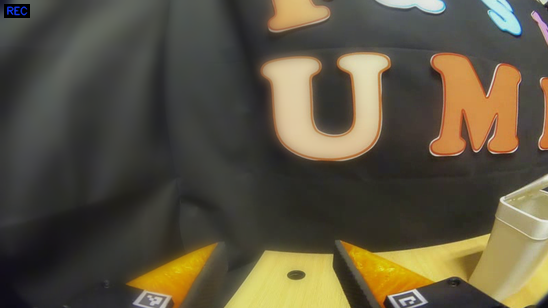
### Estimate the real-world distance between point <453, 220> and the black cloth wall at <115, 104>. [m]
1.009

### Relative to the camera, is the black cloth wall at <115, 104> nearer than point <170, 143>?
yes

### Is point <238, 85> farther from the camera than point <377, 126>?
yes

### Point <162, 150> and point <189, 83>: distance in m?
0.212

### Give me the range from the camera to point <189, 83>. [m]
0.526

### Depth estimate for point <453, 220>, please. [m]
0.502

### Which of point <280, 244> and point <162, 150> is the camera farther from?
point <280, 244>

